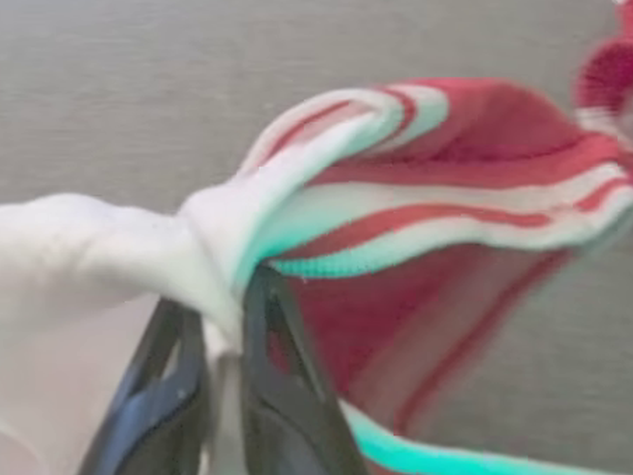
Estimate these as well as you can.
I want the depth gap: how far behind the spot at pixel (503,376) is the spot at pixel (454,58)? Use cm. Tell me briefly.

Roughly 7.8 centimetres farther from the camera.

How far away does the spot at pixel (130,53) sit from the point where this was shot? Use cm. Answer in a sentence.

The depth is 29.6 centimetres.

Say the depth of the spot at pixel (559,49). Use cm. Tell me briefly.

Roughly 28.3 centimetres from the viewpoint.

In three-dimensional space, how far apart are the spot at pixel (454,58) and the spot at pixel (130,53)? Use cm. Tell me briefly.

Looks like 13.6 centimetres.

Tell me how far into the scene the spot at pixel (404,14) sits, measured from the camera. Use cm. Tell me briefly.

Around 30.1 centimetres.

